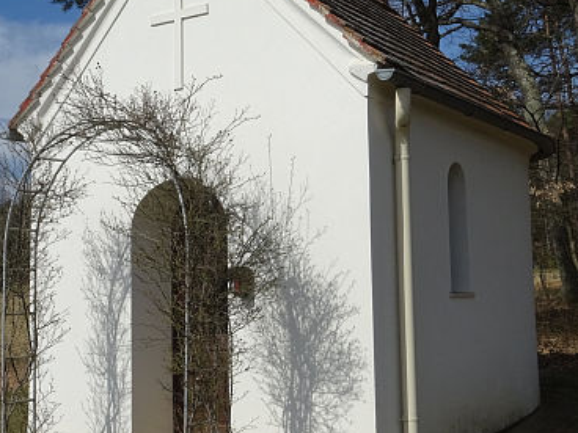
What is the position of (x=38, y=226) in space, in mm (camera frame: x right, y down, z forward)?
(-2813, 114, 8461)

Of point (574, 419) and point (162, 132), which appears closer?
point (162, 132)

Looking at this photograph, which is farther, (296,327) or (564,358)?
(564,358)

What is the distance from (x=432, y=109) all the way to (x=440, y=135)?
41 cm

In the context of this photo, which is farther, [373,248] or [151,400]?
[151,400]

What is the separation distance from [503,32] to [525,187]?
7.59m

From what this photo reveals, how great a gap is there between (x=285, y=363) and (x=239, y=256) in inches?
50.1

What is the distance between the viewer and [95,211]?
29.6 feet

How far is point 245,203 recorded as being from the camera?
800 cm

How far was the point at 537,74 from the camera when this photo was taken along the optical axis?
63.2ft

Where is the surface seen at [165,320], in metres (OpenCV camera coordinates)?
(-1.46, 1.24, 8.99)

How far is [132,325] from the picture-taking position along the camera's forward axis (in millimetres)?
8715

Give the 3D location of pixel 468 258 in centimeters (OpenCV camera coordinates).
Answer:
(223, 52, 955)

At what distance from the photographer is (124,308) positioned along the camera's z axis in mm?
8756

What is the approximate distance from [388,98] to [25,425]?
550 centimetres

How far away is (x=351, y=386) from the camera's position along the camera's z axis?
7316 mm

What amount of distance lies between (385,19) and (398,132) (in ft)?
13.6

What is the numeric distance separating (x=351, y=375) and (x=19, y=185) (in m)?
4.09

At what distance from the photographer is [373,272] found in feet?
24.1

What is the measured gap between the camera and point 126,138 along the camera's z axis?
24.1 ft

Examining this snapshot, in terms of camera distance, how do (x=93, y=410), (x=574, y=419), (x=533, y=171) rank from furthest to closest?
(x=533, y=171)
(x=574, y=419)
(x=93, y=410)

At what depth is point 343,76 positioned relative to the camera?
7728 mm

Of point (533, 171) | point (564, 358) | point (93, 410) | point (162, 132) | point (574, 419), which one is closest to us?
point (162, 132)
